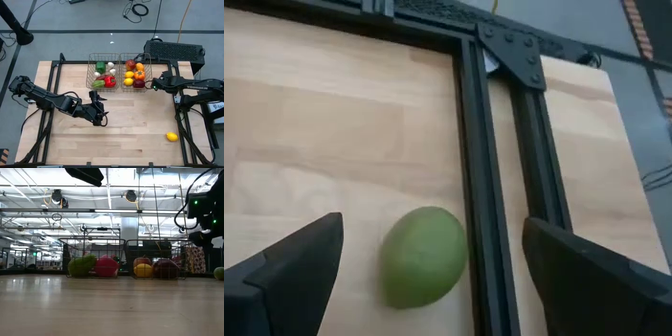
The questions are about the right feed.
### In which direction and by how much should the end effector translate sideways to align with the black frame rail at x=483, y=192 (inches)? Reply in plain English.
To be in line with the black frame rail at x=483, y=192, the fingertips should slide 1.7 in to the right.

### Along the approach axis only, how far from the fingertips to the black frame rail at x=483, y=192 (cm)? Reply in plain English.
The approach depth from the fingertips to the black frame rail at x=483, y=192 is about 10.1 cm.

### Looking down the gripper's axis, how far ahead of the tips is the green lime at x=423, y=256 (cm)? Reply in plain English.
Depth-wise, along the approach, the green lime at x=423, y=256 lies in front of the fingers by 4.1 cm.

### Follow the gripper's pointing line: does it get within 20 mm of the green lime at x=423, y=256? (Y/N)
N.

